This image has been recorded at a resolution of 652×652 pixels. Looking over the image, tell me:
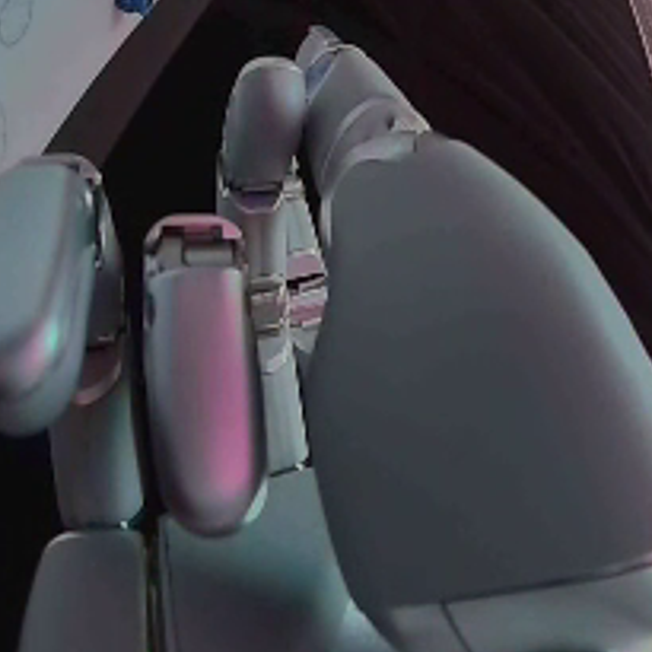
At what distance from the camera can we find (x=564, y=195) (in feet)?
3.038

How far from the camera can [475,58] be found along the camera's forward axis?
36.50 inches

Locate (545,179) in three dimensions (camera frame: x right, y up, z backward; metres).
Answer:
(0.519, 0.263, -0.910)

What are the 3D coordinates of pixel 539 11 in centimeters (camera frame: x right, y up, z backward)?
(69.2, 80.3, -112.8)

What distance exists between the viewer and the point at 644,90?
1.339 metres

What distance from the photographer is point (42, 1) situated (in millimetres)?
167

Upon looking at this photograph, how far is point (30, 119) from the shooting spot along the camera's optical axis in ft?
0.676

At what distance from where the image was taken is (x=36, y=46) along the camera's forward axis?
0.181 meters

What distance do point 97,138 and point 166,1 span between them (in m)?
0.117

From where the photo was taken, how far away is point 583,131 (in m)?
1.039

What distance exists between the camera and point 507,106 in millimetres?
926

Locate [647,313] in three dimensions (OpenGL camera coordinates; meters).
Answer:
(0.838, -0.011, -0.949)

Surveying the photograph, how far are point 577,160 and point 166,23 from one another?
105.4 centimetres

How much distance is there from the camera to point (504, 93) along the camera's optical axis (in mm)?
937
